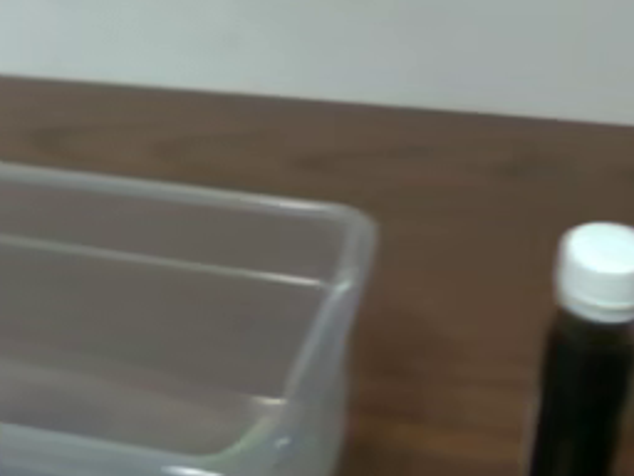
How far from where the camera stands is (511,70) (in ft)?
1.90

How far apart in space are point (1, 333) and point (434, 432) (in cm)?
19.7

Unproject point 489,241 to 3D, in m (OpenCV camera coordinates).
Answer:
(0.098, 0.002, 0.450)

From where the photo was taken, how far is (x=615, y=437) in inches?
10.58

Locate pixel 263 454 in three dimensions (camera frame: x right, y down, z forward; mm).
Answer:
(-13, 54, 208)

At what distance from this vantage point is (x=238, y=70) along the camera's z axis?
0.63 meters

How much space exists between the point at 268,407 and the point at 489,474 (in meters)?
0.10

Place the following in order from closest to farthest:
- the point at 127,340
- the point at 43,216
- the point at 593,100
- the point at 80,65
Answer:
the point at 43,216
the point at 127,340
the point at 593,100
the point at 80,65

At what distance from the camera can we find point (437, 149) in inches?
21.56

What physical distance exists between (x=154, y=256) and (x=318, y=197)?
0.606ft

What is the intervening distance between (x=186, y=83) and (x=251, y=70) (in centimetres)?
5.7

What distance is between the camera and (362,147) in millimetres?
553

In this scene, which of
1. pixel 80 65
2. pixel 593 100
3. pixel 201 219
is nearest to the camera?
pixel 201 219

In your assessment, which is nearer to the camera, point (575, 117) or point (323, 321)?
point (323, 321)

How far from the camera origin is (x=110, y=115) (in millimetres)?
602

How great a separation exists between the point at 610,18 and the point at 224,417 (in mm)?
387

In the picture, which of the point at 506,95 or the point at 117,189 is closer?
the point at 117,189

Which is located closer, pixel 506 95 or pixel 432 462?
pixel 432 462

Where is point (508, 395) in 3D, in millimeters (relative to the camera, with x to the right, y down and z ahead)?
(84, 68, 349)

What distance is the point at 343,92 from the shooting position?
0.62 m

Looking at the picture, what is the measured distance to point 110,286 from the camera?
34.2 cm

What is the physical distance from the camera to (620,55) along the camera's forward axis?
553 mm

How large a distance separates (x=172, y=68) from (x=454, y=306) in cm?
35.0
